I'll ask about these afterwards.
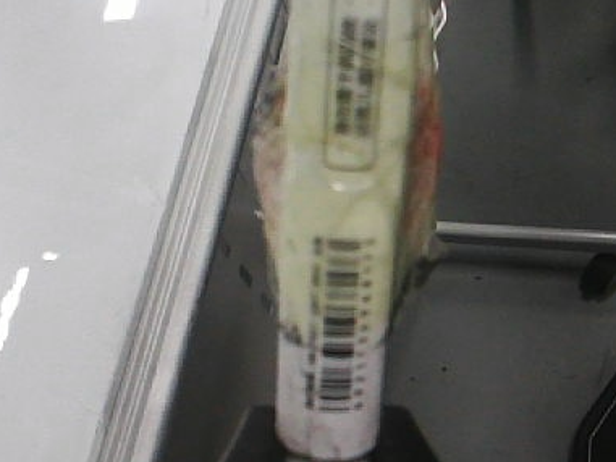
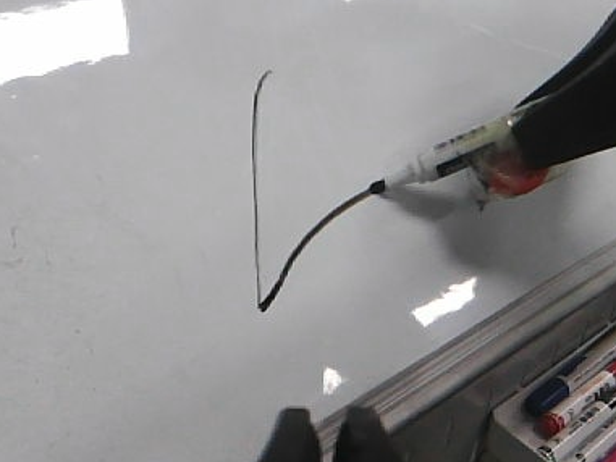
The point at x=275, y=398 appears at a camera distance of 294 millimetres.
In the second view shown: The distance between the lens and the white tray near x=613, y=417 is 547 millimetres.
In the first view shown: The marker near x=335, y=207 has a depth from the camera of 88 millimetres.
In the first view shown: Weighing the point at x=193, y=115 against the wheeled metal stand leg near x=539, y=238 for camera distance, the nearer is the point at x=193, y=115.
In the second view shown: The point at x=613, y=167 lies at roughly 463 millimetres from the camera.
